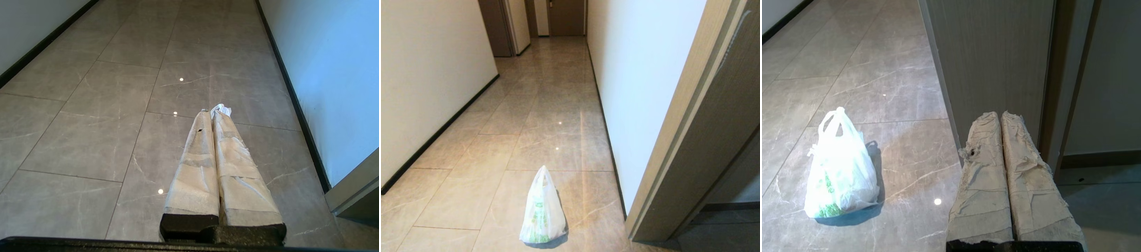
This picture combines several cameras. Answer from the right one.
how long is the bag @ <839, 174>
Measure in mm. Answer in JSON. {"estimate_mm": 355}
Checking: how far is the bag @ <839, 174> from my camera right now (mm)? Answer in JSON. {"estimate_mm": 774}
